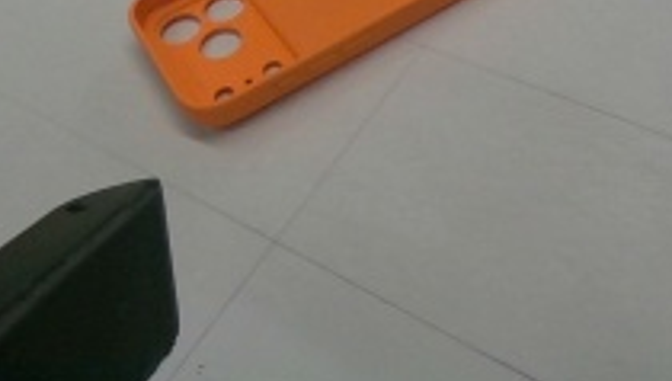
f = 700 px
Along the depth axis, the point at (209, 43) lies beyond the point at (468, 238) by 7.1 cm.
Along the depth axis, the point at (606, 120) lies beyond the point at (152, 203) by 13.3 cm.
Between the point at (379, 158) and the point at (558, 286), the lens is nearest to the point at (558, 286).
